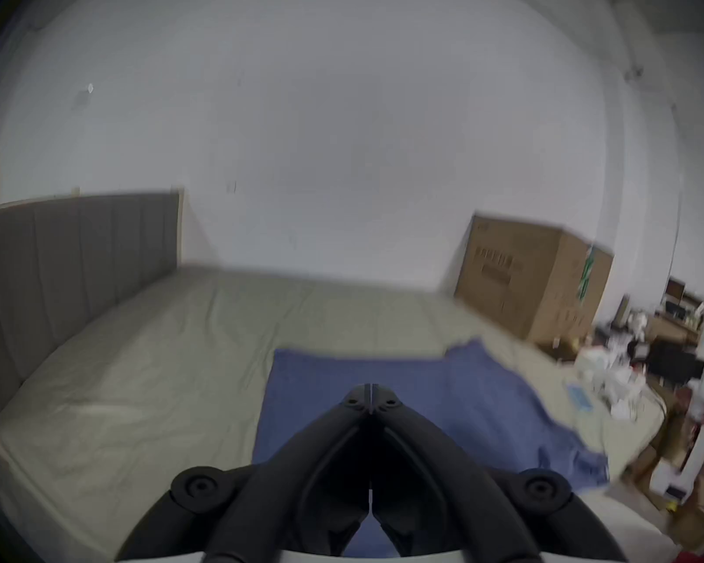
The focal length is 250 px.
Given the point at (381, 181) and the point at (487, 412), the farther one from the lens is the point at (381, 181).
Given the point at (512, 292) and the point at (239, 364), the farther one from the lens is the point at (512, 292).
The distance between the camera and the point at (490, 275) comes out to one thousand seventy-five millimetres.
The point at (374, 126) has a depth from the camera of one thousand forty-four millimetres.
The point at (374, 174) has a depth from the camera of one thousand one hundred twenty millimetres.
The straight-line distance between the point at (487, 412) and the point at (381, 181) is one thousand fifty-three millimetres.
